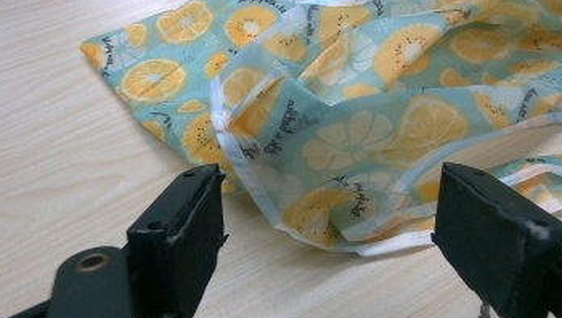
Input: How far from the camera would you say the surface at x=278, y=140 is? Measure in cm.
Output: 15.1 cm.
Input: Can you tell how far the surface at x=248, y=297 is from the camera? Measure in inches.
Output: 7.0 in.
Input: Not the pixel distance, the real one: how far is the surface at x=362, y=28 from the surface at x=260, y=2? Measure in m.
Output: 0.113 m.
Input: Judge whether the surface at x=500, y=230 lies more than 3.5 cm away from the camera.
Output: Yes.
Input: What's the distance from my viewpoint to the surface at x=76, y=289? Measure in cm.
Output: 6.0 cm.
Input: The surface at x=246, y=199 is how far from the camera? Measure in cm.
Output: 21.2 cm.
